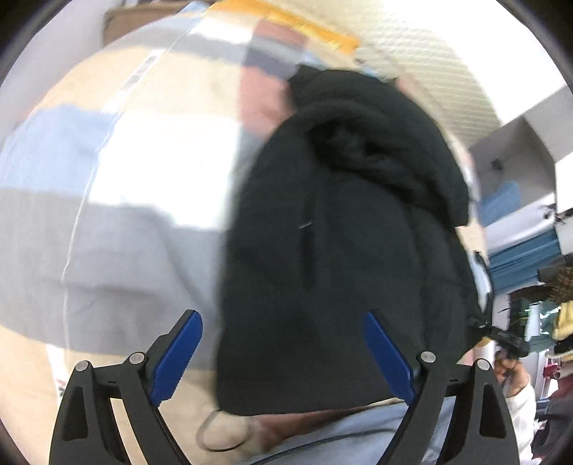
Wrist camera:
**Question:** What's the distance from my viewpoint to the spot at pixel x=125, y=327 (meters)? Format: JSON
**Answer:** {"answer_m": 0.153}

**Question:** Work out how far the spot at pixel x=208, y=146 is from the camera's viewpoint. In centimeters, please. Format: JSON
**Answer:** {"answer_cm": 24.6}

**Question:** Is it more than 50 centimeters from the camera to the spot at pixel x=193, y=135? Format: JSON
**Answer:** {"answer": false}

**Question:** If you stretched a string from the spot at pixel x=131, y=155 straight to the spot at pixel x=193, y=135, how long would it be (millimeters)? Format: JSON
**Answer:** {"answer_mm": 86}

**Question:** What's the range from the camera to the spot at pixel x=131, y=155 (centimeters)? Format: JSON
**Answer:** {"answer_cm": 19.7}

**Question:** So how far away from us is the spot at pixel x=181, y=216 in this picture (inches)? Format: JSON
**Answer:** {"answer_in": 8.2}

